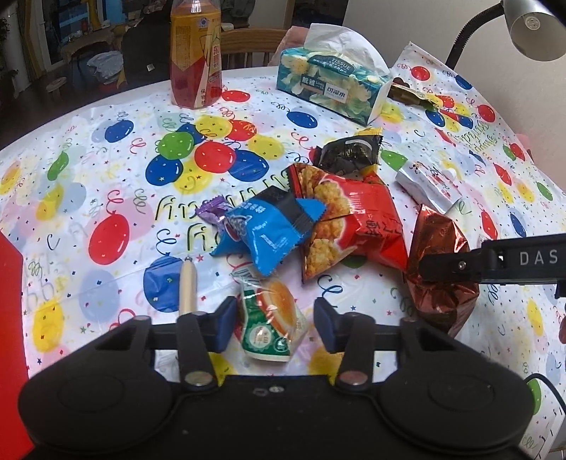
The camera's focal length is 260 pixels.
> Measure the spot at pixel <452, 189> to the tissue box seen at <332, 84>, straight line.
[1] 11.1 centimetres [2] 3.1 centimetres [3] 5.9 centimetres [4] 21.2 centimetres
4
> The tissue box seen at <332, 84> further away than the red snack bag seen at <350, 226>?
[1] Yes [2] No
1
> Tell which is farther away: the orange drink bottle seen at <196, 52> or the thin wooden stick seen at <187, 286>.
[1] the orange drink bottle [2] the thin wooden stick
1
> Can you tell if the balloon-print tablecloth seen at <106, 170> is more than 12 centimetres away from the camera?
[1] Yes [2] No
1
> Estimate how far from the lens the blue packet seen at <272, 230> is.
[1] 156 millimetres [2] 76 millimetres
1
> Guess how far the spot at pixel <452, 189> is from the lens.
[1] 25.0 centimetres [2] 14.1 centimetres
1
